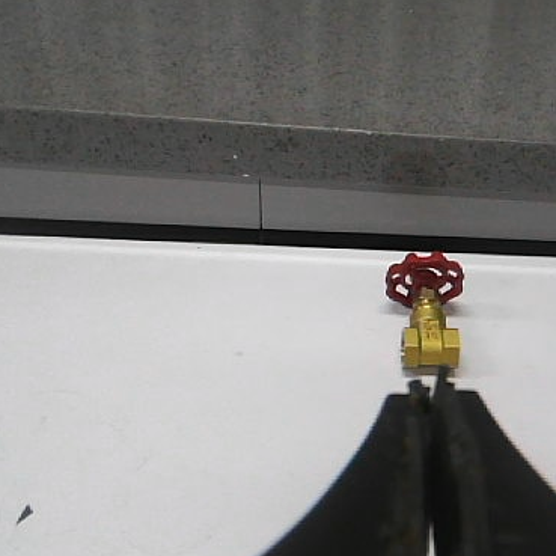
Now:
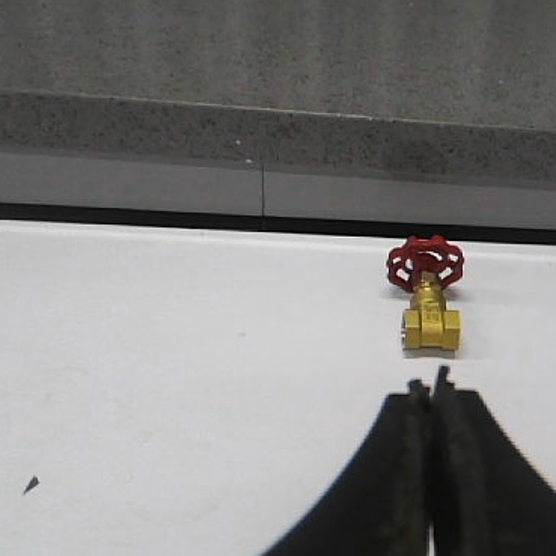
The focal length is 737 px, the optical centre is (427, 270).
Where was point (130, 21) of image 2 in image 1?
[126, 32]
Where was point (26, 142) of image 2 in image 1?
[20, 158]
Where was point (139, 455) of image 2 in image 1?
[134, 482]
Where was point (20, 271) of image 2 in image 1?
[15, 289]
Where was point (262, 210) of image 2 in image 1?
[260, 223]
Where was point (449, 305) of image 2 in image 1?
[449, 321]
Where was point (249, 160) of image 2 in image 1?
[246, 174]
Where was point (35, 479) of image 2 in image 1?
[28, 508]
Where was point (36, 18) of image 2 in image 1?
[31, 29]
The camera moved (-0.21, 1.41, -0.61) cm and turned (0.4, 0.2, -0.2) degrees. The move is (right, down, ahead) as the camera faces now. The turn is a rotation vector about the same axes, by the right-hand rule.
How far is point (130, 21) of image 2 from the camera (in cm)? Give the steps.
In image 1: (126, 32)
Lens distortion: small
Without the rotation = (126, 32) rotated by (-0.4, -0.2, 0.2) degrees = (124, 36)
Shift in y = 36 - 21 = 15 px
Pixels from centre = 36 - 270 = -234 px
Depth = (focal length * move down - pixels from centre * move ahead) / shift = (737 * 1.41 - (-234) * (-0.61)) / 15 = (1039.17 - 142.74) / 15 = 896.43 / 15 = 59.8 cm
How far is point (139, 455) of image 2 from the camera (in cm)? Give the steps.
In image 1: (134, 482)
Lens distortion: small
Without the rotation = (134, 482) rotated by (-0.4, -0.2, 0.2) degrees = (130, 487)
Shift in y = 487 - 455 = 32 px
Pixels from centre = 487 - 270 = 217 px
Depth = (focal length * move down - pixels from centre * move ahead) / shift = (737 * 1.41 - 217 * (-0.61)) / 32 = (1039.17 - (-132.37)) / 32 = 1171.54 / 32 = 36.6 cm
